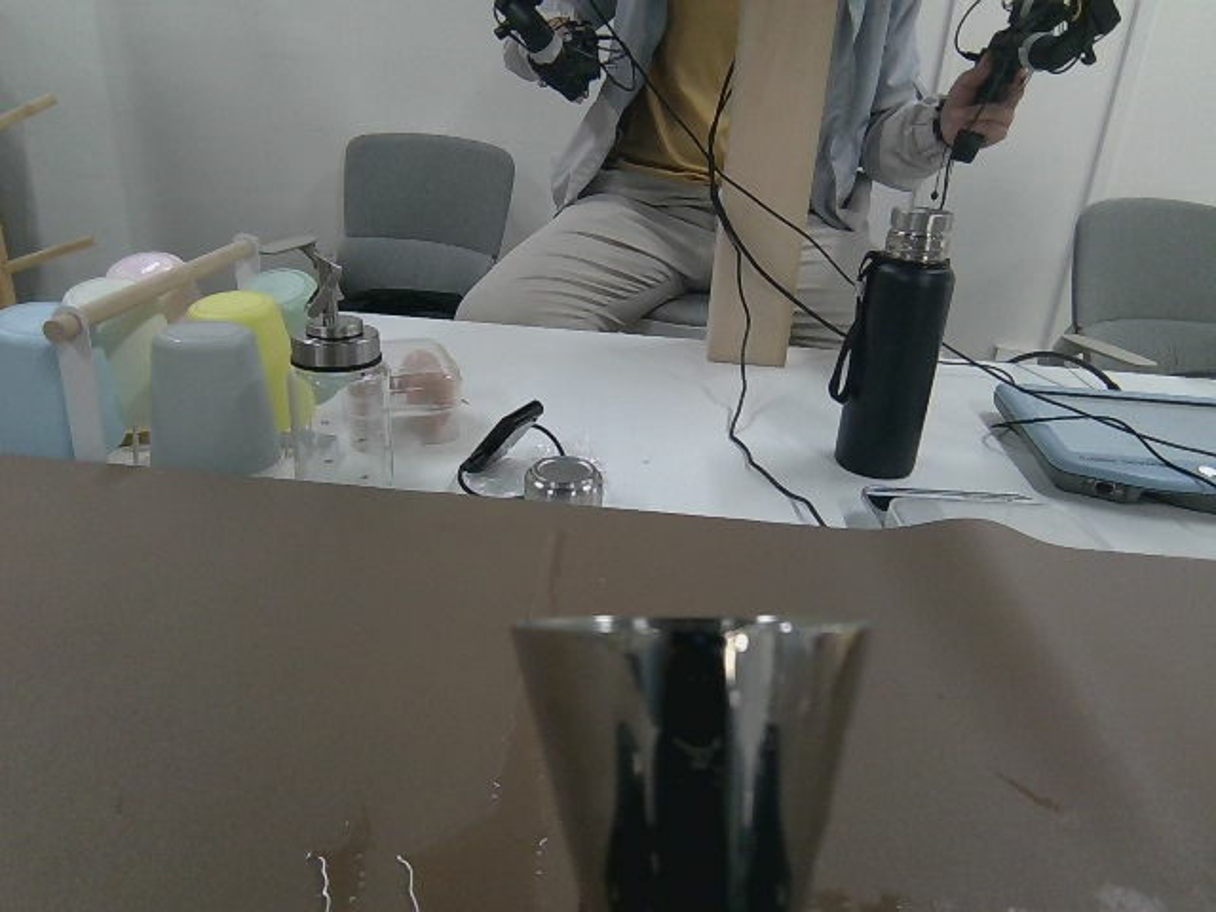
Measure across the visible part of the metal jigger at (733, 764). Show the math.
Real span ≈ 4.8 cm
Endpoints: (548, 764), (835, 764)
Span in the image = 835 - 548 = 287 px
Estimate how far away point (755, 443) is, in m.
0.836
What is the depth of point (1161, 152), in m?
2.159
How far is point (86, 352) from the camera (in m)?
0.494
